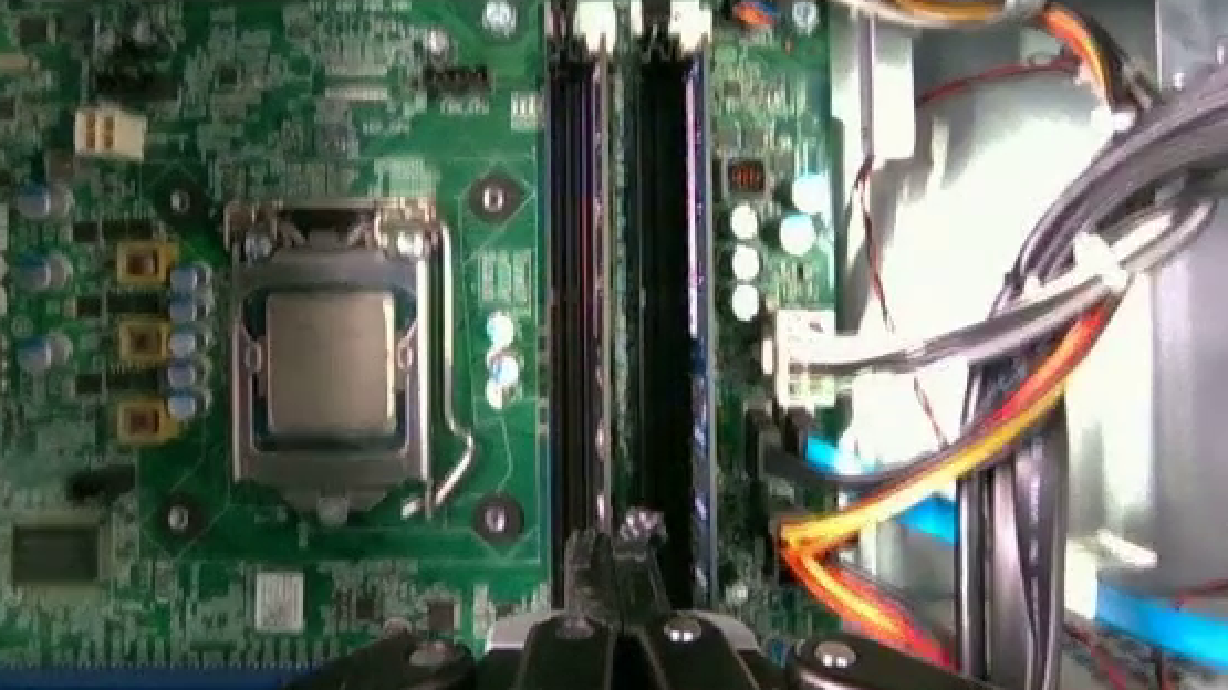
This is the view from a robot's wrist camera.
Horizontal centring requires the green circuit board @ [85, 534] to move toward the right.
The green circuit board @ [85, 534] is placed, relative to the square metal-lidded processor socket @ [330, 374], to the left in this shot.
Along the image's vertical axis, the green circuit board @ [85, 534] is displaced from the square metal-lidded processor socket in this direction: down.
